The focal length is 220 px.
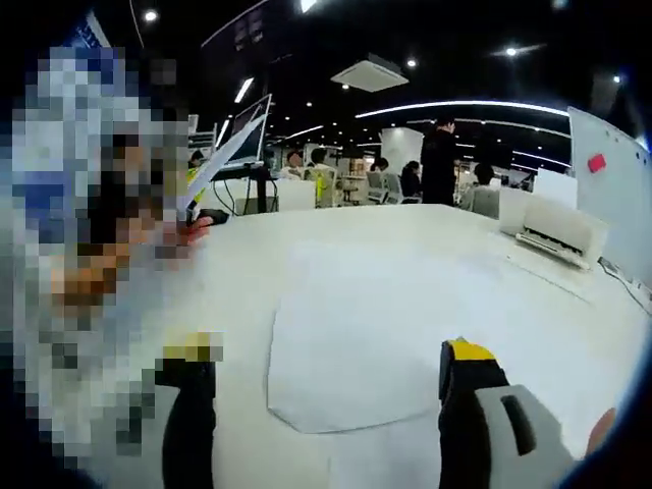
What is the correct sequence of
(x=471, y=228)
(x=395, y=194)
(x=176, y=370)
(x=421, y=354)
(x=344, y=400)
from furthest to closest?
(x=395, y=194)
(x=471, y=228)
(x=421, y=354)
(x=344, y=400)
(x=176, y=370)

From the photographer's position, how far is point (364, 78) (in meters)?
2.548

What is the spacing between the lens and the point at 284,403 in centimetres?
9.5

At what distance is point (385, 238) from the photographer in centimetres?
38.8

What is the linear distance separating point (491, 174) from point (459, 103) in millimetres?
2308

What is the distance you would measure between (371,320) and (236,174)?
669 millimetres

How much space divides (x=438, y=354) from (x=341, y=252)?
0.692 feet

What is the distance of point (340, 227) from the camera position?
0.448 meters

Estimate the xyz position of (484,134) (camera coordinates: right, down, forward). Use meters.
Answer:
(4.104, -2.930, 3.880)

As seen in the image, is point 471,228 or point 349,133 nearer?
point 471,228

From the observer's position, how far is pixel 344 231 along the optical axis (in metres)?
0.423

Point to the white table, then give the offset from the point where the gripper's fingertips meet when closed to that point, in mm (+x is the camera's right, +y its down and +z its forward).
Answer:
(408,255), offset (113, -43, 186)

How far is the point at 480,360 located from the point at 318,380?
92 millimetres

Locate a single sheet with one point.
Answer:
(549, 273)

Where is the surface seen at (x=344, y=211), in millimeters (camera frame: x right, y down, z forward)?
(52, -105, 617)

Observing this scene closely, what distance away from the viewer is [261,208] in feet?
2.762

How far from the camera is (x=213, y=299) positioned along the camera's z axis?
7.34 inches

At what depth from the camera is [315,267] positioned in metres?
0.265

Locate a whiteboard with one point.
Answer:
(611, 194)

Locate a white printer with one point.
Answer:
[555,229]

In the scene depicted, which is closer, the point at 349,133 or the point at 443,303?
the point at 443,303
